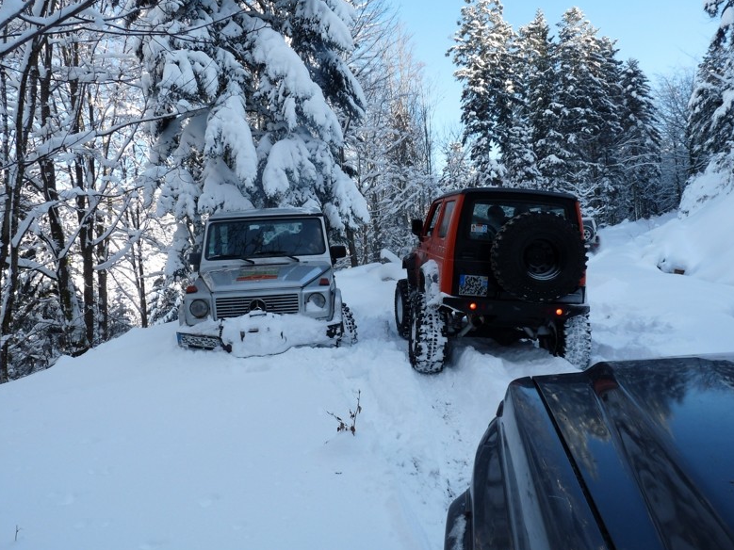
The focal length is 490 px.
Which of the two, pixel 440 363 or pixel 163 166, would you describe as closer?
pixel 440 363

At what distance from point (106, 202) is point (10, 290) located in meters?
5.10

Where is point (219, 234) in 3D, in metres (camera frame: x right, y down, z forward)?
(-2.12, -0.57, 7.01)

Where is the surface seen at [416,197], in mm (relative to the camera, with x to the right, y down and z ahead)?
(2634, -4100, 25794)

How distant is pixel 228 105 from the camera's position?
9888 mm

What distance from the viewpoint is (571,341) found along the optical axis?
521 centimetres

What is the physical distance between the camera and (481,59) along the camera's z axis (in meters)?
24.1

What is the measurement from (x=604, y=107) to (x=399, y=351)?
33974 mm

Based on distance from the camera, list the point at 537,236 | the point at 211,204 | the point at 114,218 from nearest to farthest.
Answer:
the point at 537,236
the point at 211,204
the point at 114,218

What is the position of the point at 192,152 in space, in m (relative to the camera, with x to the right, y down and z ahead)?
(-4.00, -2.82, 11.23)

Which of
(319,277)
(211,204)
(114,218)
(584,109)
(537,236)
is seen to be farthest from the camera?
(584,109)

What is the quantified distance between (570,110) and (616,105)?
7.86 meters

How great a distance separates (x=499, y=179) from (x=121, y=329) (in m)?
18.7

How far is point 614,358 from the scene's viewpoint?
221 inches

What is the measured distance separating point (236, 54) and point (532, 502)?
1165cm

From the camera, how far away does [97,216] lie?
14.1 meters

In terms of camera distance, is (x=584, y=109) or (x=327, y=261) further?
(x=584, y=109)

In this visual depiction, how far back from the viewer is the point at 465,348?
583 centimetres

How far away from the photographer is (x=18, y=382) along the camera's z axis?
553cm

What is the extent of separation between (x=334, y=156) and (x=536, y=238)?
981cm

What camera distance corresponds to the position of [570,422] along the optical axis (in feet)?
5.11

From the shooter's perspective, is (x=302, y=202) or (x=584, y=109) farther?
(x=584, y=109)

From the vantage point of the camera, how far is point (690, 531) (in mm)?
993
